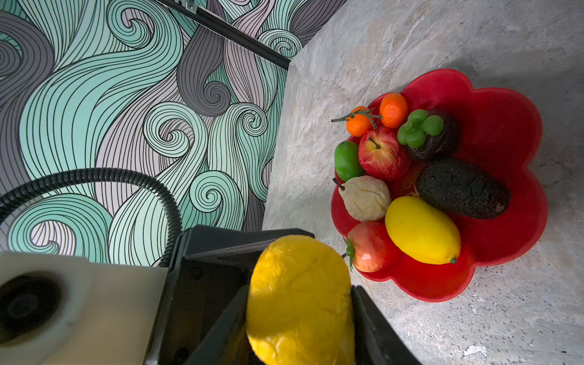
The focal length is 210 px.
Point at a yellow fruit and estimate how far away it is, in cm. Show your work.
Pixel: (293, 258)
Endpoints: (248, 299), (351, 299)
Size in the image = 351 - 248 = 103 px
Real size: about 4.0 cm
Distance = focal length * real size / size in the image = 210 * 4.0 / 103 = 8.2 cm
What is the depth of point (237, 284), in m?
0.148
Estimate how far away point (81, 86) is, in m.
0.556
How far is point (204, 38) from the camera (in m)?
0.706
